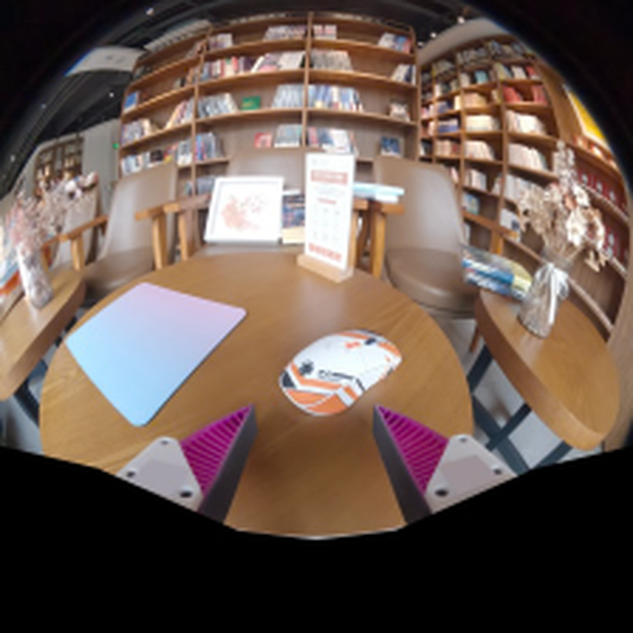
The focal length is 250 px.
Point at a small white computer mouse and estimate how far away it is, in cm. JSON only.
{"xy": [332, 371], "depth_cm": 20.4}
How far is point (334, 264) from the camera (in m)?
0.422
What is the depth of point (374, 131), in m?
1.585
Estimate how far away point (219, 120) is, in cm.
133.2
